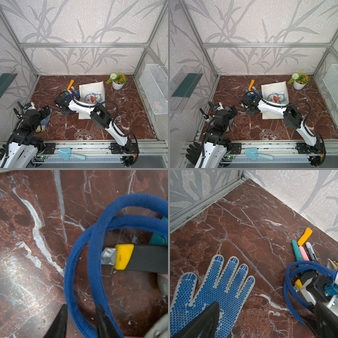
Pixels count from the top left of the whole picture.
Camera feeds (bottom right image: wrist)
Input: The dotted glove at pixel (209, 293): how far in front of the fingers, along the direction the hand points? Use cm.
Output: about 8.7 centimeters
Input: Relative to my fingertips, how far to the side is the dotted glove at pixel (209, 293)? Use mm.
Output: 129 millimeters left
